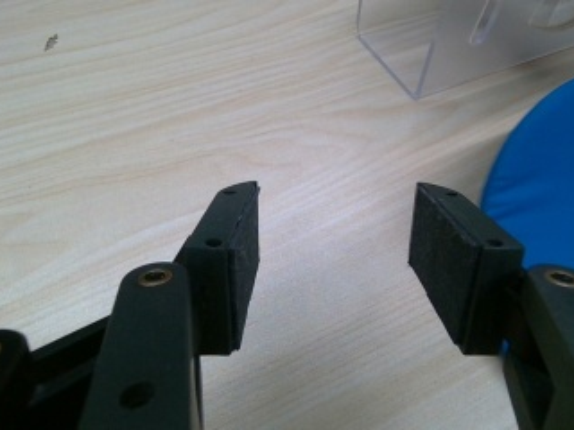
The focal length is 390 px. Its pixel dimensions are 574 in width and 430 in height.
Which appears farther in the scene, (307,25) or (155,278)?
(307,25)

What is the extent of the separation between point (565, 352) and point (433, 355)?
8.6 cm

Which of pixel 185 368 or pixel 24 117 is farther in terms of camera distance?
pixel 24 117

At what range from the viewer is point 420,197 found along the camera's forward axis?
10.4 centimetres

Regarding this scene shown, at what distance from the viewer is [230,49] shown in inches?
9.07

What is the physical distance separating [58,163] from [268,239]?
0.107 metres

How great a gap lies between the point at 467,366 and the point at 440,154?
98 millimetres

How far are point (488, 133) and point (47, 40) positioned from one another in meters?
0.256

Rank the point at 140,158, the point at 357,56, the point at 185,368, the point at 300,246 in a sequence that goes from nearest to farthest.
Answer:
the point at 185,368
the point at 300,246
the point at 140,158
the point at 357,56

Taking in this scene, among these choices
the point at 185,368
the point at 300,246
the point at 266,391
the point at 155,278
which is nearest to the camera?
the point at 185,368

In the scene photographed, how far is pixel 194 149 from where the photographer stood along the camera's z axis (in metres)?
0.188

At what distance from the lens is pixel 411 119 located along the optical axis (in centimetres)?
19.7

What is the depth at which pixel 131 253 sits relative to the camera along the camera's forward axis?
0.521 ft

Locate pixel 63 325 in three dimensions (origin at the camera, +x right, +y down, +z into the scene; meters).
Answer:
(-0.080, 0.040, 0.144)

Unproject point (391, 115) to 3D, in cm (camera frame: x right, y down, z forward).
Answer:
(5.5, -5.2, 19.9)

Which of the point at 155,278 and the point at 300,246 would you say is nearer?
the point at 155,278

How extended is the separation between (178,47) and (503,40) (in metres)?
0.179

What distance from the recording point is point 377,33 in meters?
0.234

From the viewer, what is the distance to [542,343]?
0.061 metres

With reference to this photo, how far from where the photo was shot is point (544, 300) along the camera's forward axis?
63 mm

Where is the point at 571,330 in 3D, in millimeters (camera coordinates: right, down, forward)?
(43, 18, 56)

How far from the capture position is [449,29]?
0.172 m

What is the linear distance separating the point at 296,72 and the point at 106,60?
0.109 m
